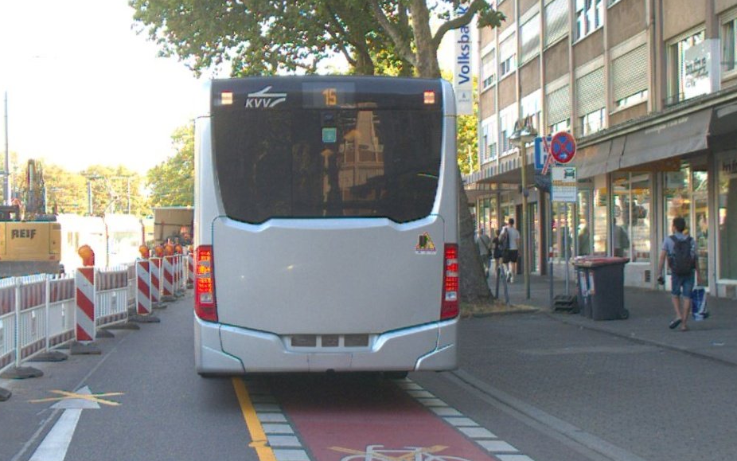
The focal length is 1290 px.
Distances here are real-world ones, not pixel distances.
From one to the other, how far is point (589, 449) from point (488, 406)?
2.46 metres

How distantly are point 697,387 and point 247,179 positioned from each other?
17.6 feet

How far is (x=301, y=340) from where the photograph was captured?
11644 millimetres

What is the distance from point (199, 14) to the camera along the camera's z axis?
35061mm

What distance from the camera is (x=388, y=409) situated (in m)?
12.3

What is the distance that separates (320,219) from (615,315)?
41.6 ft

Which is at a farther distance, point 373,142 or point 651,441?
point 373,142

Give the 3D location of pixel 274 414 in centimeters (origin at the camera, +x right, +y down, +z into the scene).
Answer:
(-87, 161, 1176)

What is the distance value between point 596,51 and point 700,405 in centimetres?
2592

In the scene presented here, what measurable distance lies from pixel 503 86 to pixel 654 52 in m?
18.0

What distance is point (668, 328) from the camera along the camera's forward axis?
20.4 m

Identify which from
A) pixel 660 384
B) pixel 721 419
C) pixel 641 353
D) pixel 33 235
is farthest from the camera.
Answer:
pixel 33 235

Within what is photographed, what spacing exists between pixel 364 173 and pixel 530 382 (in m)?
4.13

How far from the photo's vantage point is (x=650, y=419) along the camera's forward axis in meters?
11.6

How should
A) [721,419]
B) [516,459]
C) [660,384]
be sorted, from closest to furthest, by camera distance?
[516,459], [721,419], [660,384]

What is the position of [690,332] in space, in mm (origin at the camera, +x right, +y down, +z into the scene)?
(4684, 1424, 19208)

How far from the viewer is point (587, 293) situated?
23.9 metres

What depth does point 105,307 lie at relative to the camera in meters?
21.6

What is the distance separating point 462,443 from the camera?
1027 cm

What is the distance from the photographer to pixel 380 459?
942 centimetres

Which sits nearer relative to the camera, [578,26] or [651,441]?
[651,441]

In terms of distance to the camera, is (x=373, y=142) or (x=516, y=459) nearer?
(x=516, y=459)

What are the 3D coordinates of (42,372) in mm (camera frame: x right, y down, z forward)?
(-3818, 1583, 14827)
